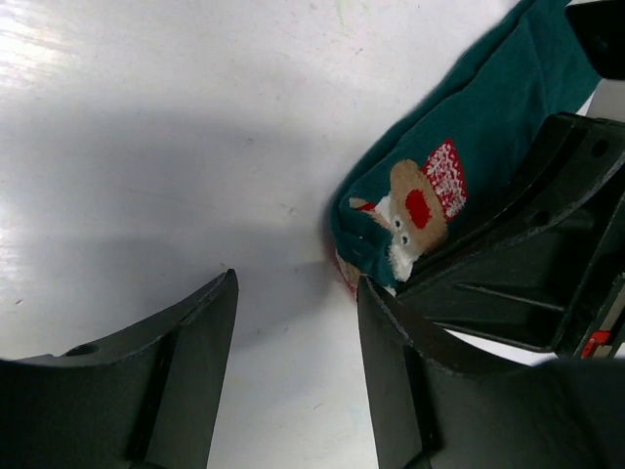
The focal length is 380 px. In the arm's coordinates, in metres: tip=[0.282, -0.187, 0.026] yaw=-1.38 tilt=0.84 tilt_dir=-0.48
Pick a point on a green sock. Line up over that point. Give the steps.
Green sock: pixel (445, 158)
Going straight down, the gripper lands at: (274, 270)
Gap right in the image ≈ 0.085 m
Gap up in the image ≈ 0.046 m
Image right, in the arm's axes = (cos(yaw), sin(yaw)) = (cos(-1.38), sin(-1.38)) = (0.190, -0.982)
Image up, in the arm's axes = (-sin(yaw), cos(yaw)) = (0.982, 0.190)
Move = gap right × image right + gap up × image up = 0.085 × (0.190, -0.982) + 0.046 × (0.982, 0.190) = (0.061, -0.075) m
New position = tip + move = (0.282, -0.187) + (0.061, -0.075) = (0.343, -0.262) m
Distance to move = √(0.061² + (-0.075)²) = 0.097 m
Already lined up (within 0.02 m)? 0.097 ≥ 0.02, so no
